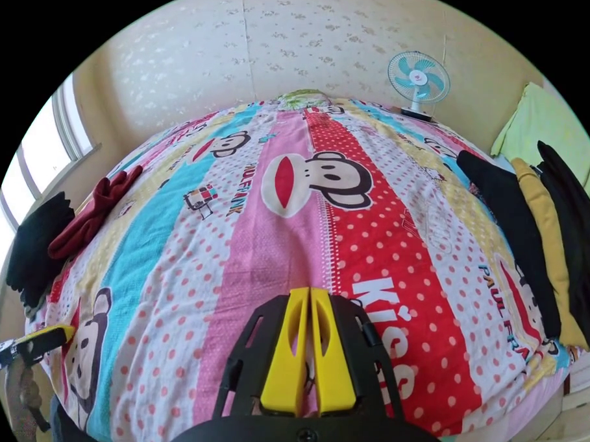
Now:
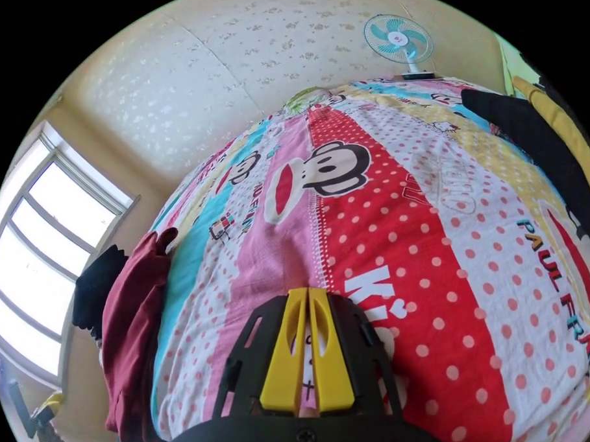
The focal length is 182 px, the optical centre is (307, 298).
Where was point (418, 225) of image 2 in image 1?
[414, 252]
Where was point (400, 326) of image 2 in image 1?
[408, 327]
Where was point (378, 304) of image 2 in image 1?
[386, 307]
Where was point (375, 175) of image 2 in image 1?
[378, 200]
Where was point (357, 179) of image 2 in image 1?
[362, 198]
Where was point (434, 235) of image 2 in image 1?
[425, 262]
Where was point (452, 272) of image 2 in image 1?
[438, 292]
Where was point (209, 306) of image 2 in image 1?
[191, 288]
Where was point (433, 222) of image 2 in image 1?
[424, 253]
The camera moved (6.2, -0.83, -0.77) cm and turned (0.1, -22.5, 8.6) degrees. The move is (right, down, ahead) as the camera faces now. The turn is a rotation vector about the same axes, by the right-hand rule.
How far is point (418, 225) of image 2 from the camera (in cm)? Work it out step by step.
In image 1: (414, 252)
Lens distortion: too large to triangulate
Depth by eye ≈ 10.9 cm
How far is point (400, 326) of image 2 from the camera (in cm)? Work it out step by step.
In image 1: (408, 327)
Lens distortion: too large to triangulate
Depth by eye ≈ 8.8 cm
